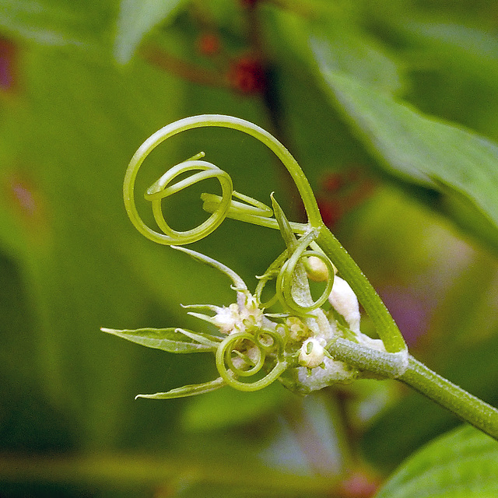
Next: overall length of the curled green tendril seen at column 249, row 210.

around 0.036 m

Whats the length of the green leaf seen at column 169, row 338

around 0.013 m

